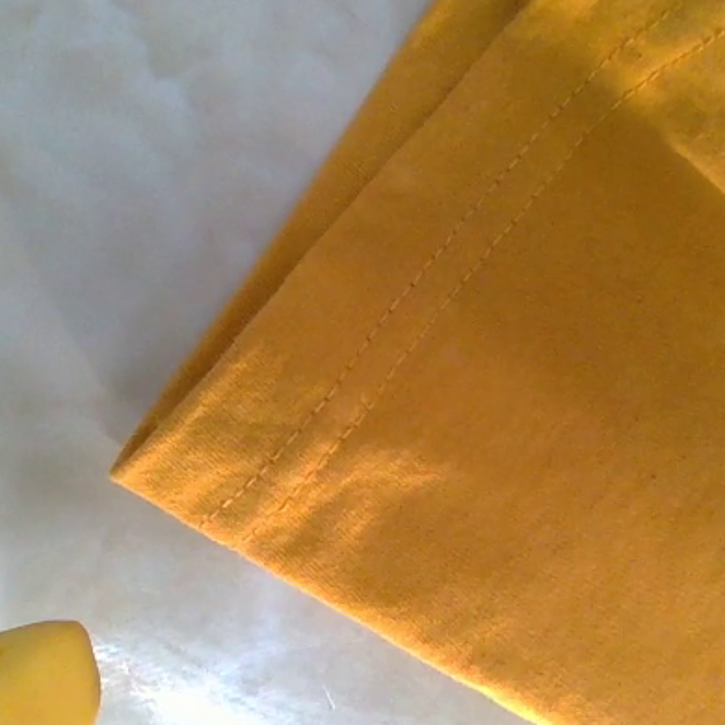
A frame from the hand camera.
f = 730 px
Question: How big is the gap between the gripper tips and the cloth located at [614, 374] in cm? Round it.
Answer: Close to 6cm.

